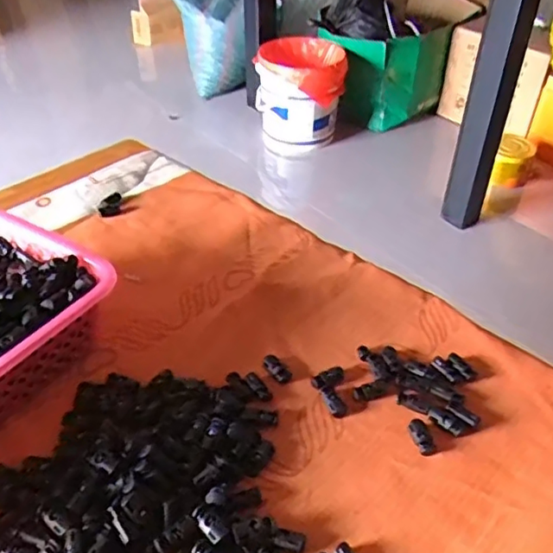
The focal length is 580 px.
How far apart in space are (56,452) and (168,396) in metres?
0.089

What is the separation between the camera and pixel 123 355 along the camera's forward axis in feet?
1.655

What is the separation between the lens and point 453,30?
1.740 m

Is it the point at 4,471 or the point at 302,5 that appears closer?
the point at 4,471

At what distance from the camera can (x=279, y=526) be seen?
15.32 inches

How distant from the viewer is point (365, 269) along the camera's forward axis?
1.927ft

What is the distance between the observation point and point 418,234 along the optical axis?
159.2 centimetres

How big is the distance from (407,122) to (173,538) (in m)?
1.763

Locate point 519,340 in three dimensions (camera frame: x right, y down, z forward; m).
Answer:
(0.728, 0.190, 1.743)

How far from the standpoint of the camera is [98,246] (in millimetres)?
635

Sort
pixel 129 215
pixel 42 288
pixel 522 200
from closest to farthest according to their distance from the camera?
pixel 42 288 < pixel 129 215 < pixel 522 200

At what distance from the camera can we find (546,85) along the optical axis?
166.0 centimetres

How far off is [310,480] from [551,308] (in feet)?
4.948

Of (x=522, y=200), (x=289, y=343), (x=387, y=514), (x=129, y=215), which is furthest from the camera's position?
(x=522, y=200)

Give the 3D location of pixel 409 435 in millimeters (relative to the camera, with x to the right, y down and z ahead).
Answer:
(101, 120, 442)

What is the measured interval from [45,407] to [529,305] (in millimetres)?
1545

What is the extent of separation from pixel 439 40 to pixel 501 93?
1.964 ft

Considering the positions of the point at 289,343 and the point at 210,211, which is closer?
the point at 289,343

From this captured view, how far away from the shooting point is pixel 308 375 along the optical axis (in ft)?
1.611

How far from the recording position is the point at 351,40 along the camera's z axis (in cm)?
173.3

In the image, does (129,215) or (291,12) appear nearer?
(129,215)

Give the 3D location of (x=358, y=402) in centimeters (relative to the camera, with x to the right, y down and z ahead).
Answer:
(6.6, 10.1, 46.8)

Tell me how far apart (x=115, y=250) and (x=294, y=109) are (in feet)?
3.833
